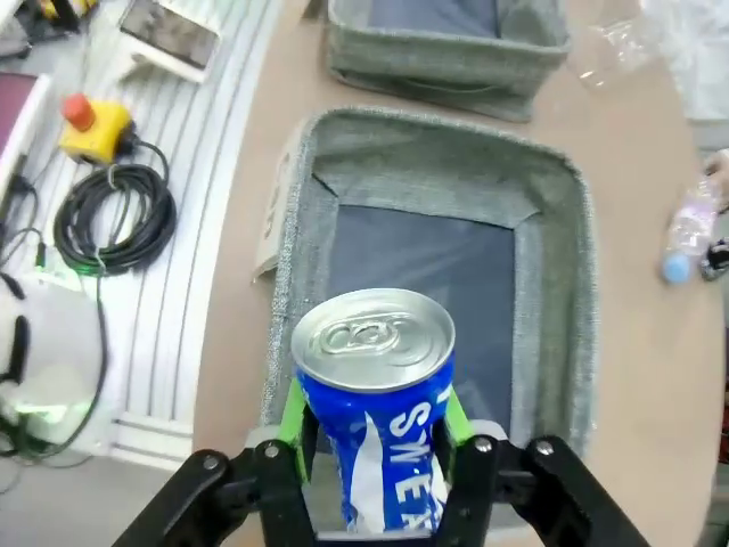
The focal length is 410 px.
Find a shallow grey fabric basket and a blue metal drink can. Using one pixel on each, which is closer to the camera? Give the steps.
Shallow grey fabric basket: at (482, 56), depth ~ 30.6 cm
Blue metal drink can: at (373, 348), depth ~ 11.1 cm
Comparison: 11.1 < 30.6
Closer: blue metal drink can
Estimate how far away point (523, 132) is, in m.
0.393
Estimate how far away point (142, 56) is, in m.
0.435
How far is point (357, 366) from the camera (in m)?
0.107
